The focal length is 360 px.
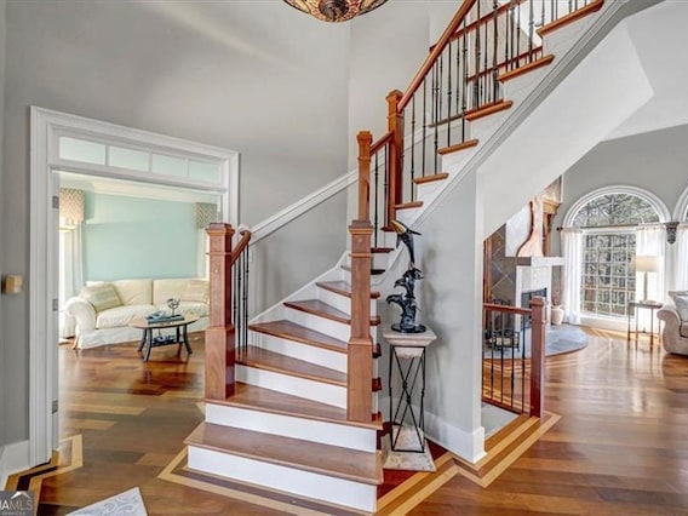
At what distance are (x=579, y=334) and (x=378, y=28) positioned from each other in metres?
5.60

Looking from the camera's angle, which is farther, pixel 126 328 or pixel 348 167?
pixel 126 328

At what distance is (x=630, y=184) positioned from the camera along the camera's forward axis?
6.32m

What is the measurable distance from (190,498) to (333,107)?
364 cm

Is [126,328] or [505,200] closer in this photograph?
[505,200]

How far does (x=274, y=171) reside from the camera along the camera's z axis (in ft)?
11.7

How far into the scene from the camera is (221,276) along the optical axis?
2485 millimetres

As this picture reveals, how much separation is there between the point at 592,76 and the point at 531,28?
0.58 m

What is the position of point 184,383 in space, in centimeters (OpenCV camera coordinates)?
(-169, 133, 388)

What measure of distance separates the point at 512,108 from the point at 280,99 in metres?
2.21

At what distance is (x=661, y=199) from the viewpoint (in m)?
6.02

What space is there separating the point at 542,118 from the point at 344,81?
2.38 meters

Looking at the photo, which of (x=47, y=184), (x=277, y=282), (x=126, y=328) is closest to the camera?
(x=47, y=184)

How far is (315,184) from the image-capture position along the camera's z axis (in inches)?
152

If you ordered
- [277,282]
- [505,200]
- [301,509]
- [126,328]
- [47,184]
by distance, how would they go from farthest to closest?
[126,328] > [277,282] > [505,200] > [47,184] > [301,509]

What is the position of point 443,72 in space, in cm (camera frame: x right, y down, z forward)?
(111, -207, 403)

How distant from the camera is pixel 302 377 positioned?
249 centimetres

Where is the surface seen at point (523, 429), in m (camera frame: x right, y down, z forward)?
(1.47, 1.39, 2.95)

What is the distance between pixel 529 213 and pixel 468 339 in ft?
14.1

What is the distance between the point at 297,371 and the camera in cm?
255

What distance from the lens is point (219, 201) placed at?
11.0ft

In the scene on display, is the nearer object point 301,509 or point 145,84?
point 301,509

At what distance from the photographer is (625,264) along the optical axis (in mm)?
6576
